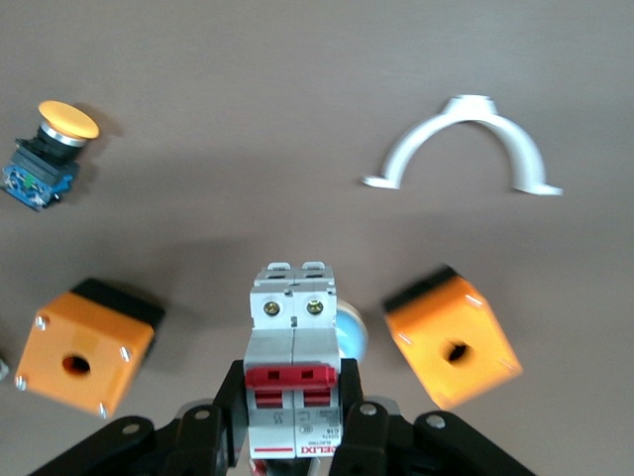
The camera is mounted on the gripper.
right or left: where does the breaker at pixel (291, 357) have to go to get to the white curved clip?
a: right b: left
a: right
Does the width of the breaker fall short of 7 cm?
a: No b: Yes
b: Yes
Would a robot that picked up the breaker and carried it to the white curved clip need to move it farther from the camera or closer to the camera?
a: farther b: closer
a: farther
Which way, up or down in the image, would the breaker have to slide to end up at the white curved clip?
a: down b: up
b: up
